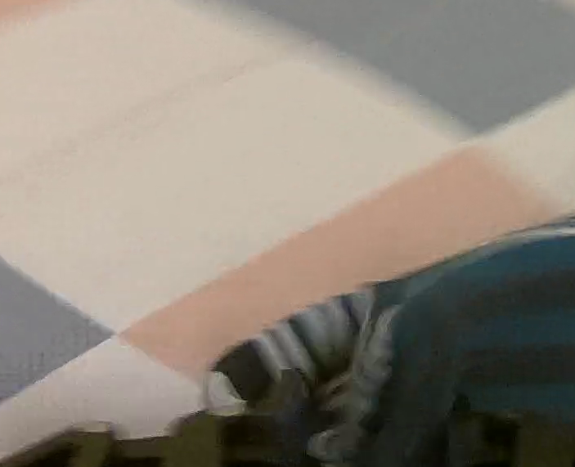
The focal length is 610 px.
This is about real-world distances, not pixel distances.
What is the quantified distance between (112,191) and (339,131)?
8.6cm

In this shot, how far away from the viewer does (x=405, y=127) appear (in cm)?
23.1

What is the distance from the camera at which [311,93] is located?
0.734 feet

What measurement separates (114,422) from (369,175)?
0.125m

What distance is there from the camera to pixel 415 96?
0.236m

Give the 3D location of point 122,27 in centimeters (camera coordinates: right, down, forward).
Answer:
(-6.3, -7.6, 21.1)

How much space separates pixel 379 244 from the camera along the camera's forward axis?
21.4 centimetres

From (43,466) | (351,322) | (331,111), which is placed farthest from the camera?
(331,111)

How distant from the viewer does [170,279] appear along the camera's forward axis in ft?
0.633

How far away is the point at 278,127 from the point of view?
21.6 cm

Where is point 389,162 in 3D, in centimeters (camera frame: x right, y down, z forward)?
(3.8, -2.7, 22.4)

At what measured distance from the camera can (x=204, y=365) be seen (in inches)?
7.41

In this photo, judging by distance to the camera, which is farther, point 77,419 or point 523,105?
point 523,105

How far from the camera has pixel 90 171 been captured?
0.195 meters

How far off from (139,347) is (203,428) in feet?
0.302

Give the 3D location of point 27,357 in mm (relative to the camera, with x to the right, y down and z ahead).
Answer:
(-83, 38, 175)

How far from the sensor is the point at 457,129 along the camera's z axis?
237 millimetres

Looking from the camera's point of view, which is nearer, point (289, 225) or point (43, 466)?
point (43, 466)

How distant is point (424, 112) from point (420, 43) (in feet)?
0.110

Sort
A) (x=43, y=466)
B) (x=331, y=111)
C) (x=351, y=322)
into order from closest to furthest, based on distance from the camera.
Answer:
(x=43, y=466) < (x=351, y=322) < (x=331, y=111)

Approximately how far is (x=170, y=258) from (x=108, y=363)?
0.040 meters

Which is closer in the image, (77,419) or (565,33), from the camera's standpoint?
(77,419)

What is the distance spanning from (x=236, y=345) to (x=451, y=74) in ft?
0.486
